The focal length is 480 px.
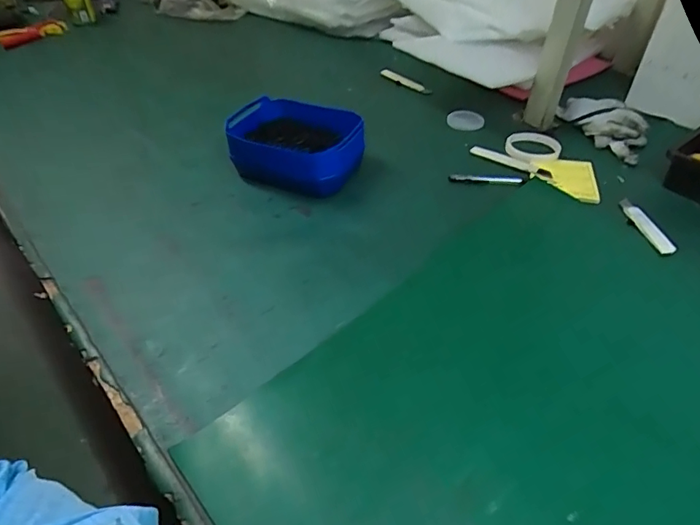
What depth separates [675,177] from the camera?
714 millimetres

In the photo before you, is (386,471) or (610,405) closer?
(386,471)

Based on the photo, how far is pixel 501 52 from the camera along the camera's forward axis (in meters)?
0.983

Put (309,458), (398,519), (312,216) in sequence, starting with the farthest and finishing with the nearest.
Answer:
1. (312,216)
2. (309,458)
3. (398,519)

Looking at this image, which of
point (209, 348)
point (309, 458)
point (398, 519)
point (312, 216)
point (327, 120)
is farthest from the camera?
point (327, 120)

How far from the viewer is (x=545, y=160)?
30.91 inches

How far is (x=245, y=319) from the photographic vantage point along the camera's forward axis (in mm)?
554

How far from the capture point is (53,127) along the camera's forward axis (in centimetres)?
116.6

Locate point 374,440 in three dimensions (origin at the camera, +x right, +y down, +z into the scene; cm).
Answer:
(2.2, 16.4, 43.8)

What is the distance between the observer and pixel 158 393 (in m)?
0.481

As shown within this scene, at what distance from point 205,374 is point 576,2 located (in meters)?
0.788

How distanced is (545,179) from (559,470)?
47.0 cm

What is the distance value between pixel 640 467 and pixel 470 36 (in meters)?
0.810

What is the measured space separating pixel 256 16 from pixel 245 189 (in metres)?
0.931

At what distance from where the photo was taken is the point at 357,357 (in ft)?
1.638

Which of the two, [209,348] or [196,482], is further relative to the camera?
[209,348]

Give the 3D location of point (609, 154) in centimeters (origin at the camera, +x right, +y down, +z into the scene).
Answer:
(44.7, -18.6, 82.1)

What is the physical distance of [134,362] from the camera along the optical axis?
50.2 centimetres

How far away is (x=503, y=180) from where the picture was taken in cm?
74.6

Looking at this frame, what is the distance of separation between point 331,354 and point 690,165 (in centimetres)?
60.3

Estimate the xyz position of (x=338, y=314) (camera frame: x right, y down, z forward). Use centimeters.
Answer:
(-1.3, 6.1, 55.2)

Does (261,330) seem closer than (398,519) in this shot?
No

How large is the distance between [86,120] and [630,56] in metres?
1.263
